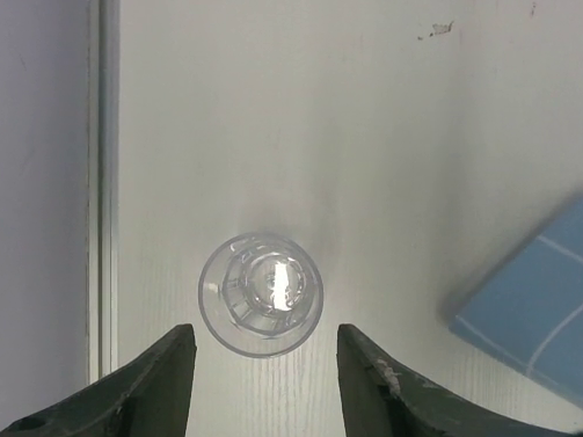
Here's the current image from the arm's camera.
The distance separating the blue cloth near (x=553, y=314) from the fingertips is 307 mm.
